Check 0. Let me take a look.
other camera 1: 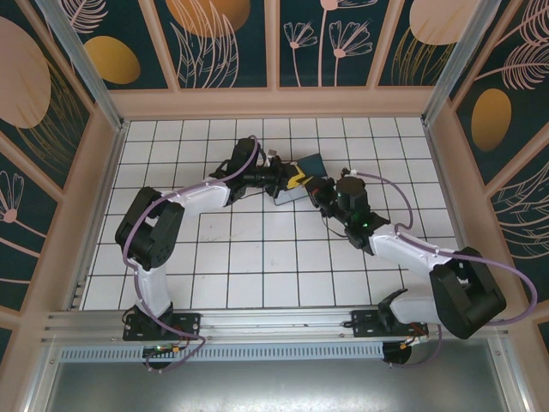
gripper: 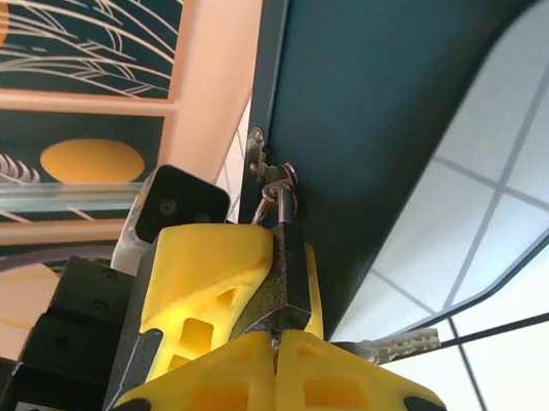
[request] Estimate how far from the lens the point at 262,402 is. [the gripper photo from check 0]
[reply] 6.3 centimetres.
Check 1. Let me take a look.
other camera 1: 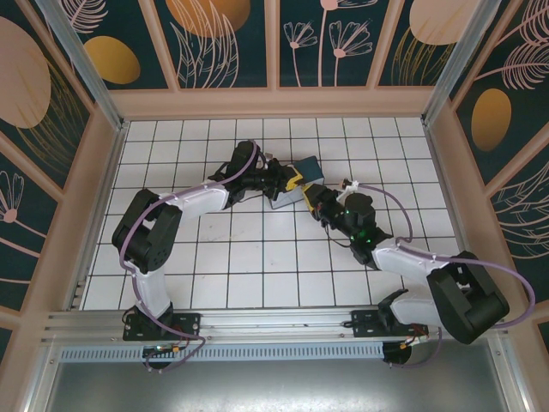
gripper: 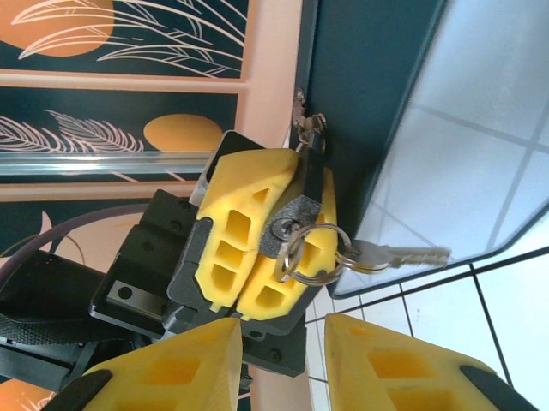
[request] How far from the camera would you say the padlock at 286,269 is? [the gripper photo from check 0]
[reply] 10.0 centimetres.
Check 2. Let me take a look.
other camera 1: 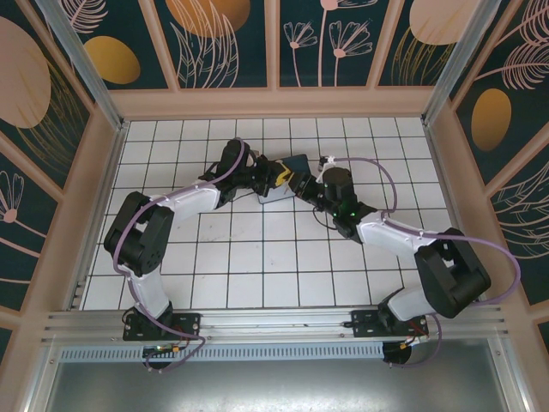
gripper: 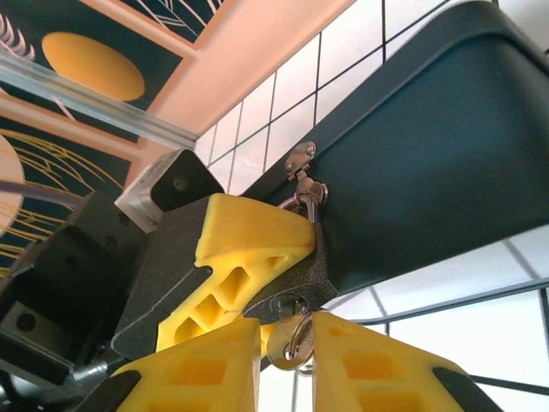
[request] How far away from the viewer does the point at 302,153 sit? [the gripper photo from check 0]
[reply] 12.6 centimetres.
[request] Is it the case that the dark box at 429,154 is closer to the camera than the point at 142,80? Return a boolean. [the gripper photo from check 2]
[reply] True
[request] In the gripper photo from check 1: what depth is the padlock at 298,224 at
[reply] 11.0 centimetres.
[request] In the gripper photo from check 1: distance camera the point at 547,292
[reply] 19.0 centimetres.
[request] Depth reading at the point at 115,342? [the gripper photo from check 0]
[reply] 14.8 centimetres.
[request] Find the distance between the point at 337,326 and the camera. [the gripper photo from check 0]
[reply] 13.1 centimetres.
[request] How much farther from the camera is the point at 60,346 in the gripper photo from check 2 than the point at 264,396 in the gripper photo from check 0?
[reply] 4.8 centimetres.
